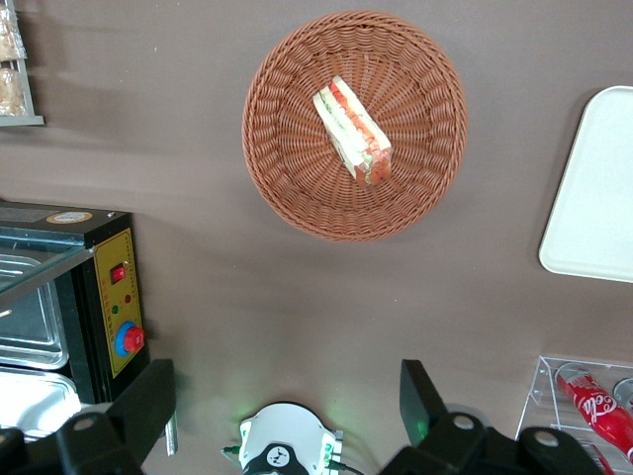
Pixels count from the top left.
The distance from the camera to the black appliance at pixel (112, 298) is 23.4 in.
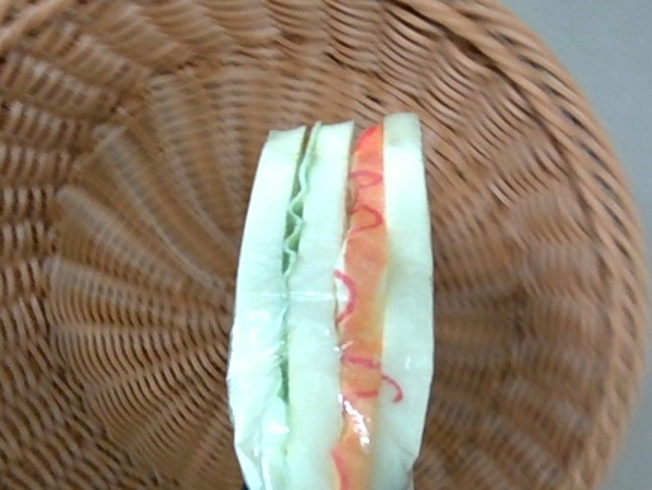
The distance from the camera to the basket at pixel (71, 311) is 10.9 in.
